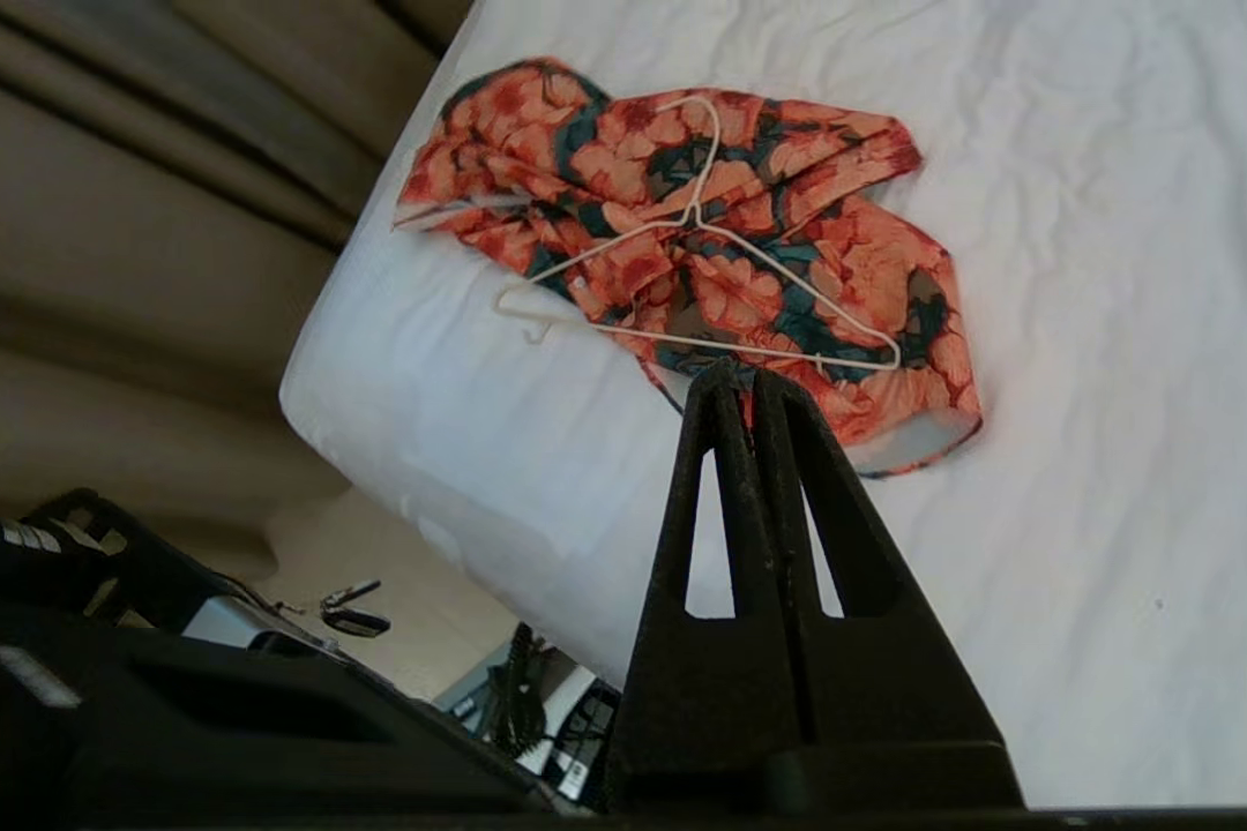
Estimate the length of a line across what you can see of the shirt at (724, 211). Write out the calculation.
True size ≈ 27.5 cm
Edge pixels: (662, 391), (764, 97)
Apparent size = √((764 - 662)² + (391 - 97)²) = 311 px
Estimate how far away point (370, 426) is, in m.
0.811
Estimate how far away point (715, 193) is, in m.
0.662
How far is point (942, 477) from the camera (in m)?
0.584
